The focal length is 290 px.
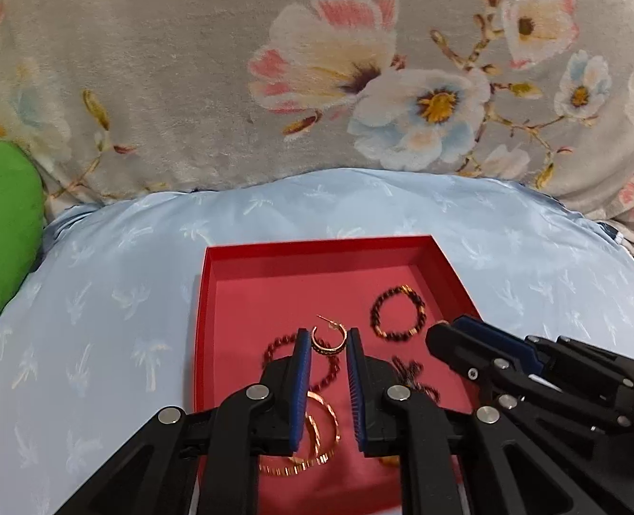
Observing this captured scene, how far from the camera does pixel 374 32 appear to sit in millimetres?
262

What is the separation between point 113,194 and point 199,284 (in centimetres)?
27.0

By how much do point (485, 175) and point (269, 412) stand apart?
1.879 ft

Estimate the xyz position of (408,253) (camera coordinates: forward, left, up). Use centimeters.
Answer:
(32.1, -10.4, 0.5)

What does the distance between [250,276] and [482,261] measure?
0.960ft

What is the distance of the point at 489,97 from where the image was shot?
0.34 meters

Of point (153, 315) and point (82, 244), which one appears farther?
point (82, 244)

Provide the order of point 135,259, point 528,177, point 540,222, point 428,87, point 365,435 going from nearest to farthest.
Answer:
point 365,435 → point 135,259 → point 428,87 → point 540,222 → point 528,177

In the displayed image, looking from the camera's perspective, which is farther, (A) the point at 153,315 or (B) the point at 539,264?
(B) the point at 539,264

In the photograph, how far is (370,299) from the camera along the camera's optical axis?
298 millimetres

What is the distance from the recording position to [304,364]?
9.6 cm

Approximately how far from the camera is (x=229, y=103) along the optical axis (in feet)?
1.06

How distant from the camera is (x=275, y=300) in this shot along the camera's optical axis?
28.9 cm

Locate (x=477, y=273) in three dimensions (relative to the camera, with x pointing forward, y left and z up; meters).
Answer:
(0.333, -0.204, -0.020)

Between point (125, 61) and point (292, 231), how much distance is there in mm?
305

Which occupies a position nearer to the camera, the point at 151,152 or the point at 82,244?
the point at 82,244

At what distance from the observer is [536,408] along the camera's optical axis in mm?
67

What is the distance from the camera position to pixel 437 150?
43.5 cm

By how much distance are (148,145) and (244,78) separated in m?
0.17

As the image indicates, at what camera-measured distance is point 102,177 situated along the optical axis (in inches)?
14.04

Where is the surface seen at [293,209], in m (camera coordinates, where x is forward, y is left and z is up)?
(0.365, 0.029, 0.060)

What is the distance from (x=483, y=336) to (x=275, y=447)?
0.388 feet

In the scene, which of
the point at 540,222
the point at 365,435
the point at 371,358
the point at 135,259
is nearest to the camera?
the point at 365,435
